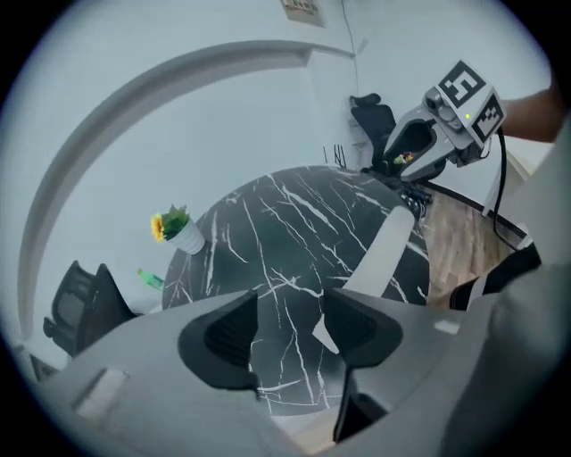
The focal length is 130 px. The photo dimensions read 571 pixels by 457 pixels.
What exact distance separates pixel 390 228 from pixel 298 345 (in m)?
0.295

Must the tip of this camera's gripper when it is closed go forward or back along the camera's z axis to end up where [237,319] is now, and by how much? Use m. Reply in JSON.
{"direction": "back", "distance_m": 0.049}

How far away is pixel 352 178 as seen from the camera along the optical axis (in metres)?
0.427

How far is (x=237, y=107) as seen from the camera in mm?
643

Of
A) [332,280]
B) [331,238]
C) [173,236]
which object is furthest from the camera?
[173,236]

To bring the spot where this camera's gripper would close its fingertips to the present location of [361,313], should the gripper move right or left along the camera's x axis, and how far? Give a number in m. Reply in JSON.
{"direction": "right", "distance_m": 0.027}

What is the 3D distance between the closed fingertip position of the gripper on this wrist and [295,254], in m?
0.183

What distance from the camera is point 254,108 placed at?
2.295 ft

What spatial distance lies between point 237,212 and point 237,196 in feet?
0.448

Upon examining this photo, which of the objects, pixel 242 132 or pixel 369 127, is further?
pixel 369 127

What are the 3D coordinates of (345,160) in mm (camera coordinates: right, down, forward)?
(646, -731, 1351)

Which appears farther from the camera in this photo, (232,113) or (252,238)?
(232,113)

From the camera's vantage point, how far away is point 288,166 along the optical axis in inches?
41.90

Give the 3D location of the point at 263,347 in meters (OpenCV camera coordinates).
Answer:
(-0.040, 0.204, 0.178)

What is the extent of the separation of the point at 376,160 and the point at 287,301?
1311 mm

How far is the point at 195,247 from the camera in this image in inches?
15.31

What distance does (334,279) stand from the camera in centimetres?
22.9

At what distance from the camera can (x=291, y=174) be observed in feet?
1.907

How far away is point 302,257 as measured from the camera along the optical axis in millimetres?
283

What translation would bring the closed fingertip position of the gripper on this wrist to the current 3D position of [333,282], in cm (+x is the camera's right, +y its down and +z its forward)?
(7.4, 4.9, 11.5)

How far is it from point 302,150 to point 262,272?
109.9 cm

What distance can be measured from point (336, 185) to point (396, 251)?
0.281 m

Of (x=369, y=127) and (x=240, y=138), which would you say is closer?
(x=240, y=138)

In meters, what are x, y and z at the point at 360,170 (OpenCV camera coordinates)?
(0.973, -0.742, 1.594)

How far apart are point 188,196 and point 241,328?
36.12 inches

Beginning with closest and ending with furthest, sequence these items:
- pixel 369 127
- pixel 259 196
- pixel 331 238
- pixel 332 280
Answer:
pixel 332 280
pixel 331 238
pixel 259 196
pixel 369 127

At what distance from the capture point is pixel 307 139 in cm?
104.9
